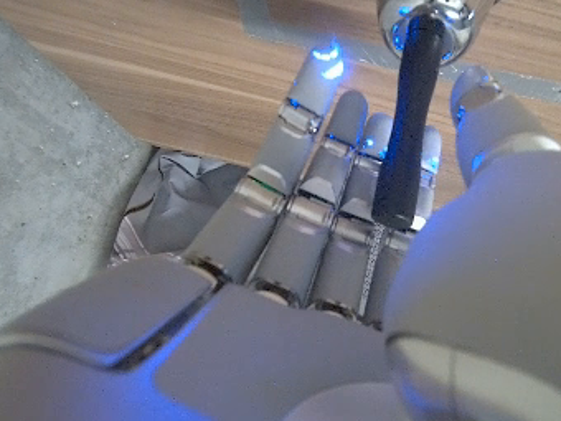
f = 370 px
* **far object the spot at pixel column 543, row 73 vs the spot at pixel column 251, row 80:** the spot at pixel column 251, row 80
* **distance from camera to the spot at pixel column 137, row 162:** 56.8 centimeters
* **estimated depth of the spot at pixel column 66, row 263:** 48.6 centimeters
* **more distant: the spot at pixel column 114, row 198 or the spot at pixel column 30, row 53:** the spot at pixel column 114, row 198
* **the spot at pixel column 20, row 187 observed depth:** 41.5 centimeters
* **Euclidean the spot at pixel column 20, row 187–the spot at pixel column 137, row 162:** 16.6 centimeters
